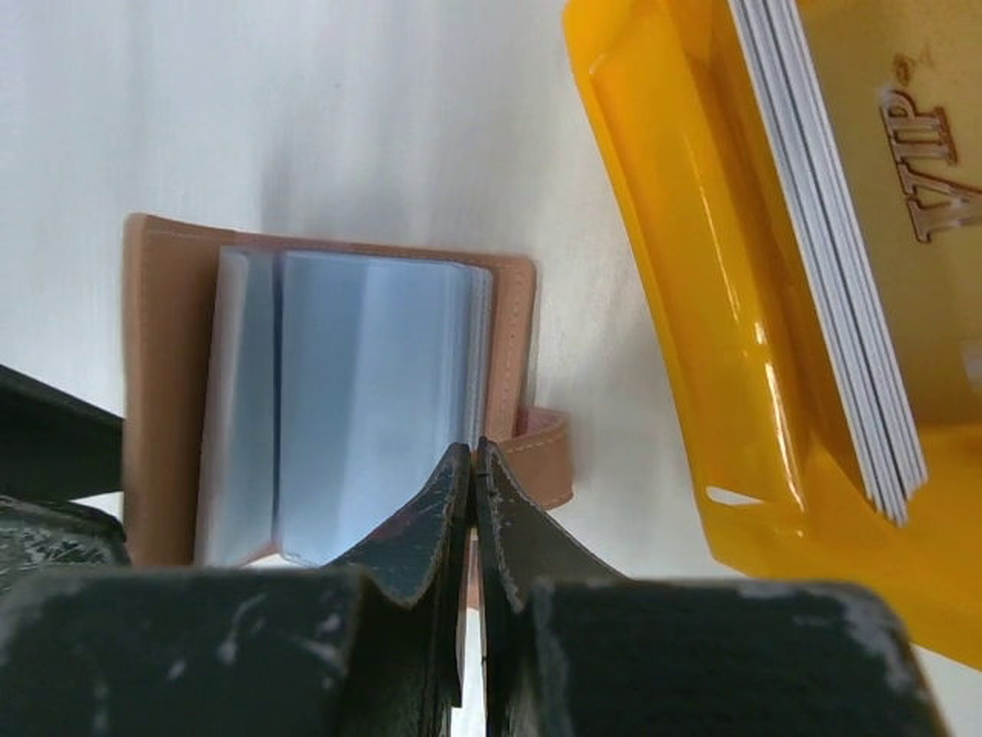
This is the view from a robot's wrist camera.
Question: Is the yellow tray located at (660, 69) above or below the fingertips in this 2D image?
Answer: above

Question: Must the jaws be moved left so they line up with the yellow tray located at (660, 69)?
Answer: no

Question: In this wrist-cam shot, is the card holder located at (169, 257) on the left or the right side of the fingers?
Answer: left

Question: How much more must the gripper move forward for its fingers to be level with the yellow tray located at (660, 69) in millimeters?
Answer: 29

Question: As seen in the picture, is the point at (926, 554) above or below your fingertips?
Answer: below

